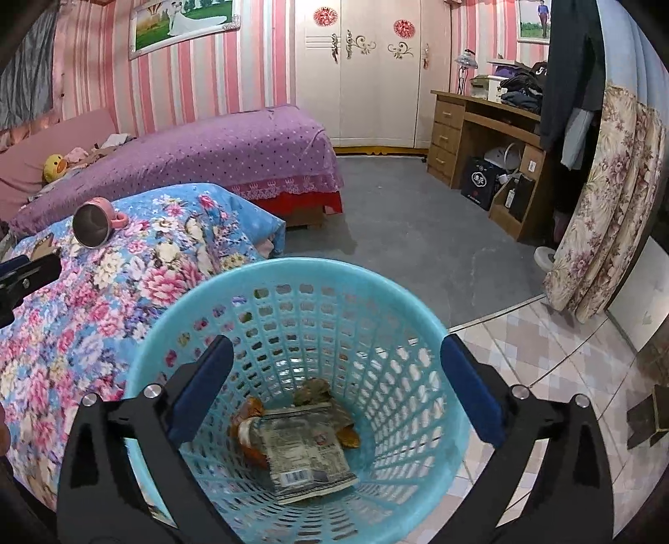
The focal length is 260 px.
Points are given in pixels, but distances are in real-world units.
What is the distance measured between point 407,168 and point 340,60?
3.863ft

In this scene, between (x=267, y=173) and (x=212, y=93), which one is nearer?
(x=267, y=173)

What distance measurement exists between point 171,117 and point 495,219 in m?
3.25

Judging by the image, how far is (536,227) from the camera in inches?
46.04

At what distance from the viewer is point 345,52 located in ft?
5.60

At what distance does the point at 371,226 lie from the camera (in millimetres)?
1300

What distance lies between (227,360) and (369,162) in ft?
7.66

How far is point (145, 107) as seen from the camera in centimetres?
192.2

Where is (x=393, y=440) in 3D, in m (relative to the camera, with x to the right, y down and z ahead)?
(0.063, 0.184, 0.224)

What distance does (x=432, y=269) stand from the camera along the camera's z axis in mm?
1043

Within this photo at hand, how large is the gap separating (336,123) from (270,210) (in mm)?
1549

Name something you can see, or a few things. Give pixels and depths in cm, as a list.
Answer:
- blue basket (259, 278): 24.5 cm

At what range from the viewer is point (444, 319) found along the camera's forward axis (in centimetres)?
83.2

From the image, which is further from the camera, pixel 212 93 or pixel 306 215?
pixel 212 93

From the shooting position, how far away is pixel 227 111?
7.520 feet

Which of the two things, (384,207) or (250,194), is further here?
(384,207)

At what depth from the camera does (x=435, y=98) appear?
6.854ft

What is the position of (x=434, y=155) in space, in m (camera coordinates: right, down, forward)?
(0.842, -0.928, 1.904)
